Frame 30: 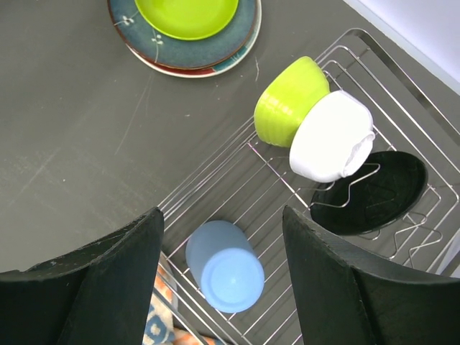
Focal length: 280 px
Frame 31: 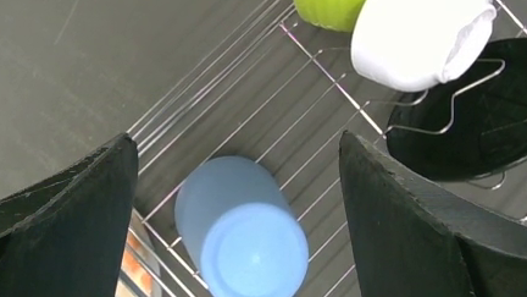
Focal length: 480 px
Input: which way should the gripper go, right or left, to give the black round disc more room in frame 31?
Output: left
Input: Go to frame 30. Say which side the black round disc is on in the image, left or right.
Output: right
